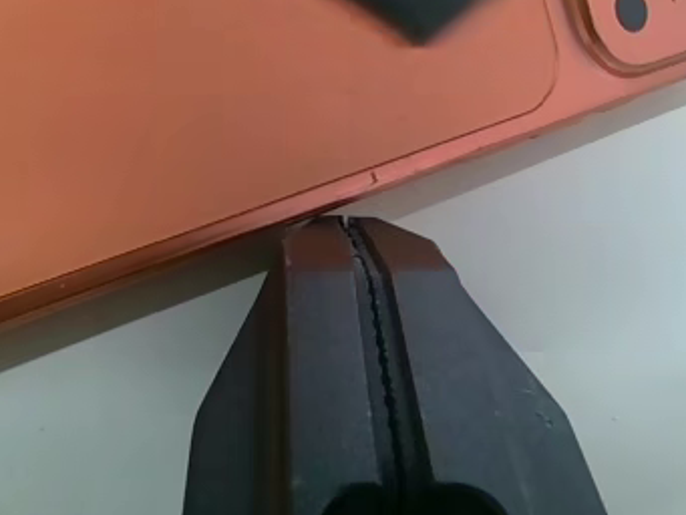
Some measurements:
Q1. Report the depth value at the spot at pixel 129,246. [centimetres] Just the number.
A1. 8.8

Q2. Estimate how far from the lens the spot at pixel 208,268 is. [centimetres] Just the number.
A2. 9.3

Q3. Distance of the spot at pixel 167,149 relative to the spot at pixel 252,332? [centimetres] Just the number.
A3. 2.7

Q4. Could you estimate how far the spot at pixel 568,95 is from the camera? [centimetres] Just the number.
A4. 11.8

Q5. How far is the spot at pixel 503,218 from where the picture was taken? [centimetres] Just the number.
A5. 11.5

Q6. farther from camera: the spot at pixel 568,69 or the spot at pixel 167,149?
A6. spot at pixel 568,69

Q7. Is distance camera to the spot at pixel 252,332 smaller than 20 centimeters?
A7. yep

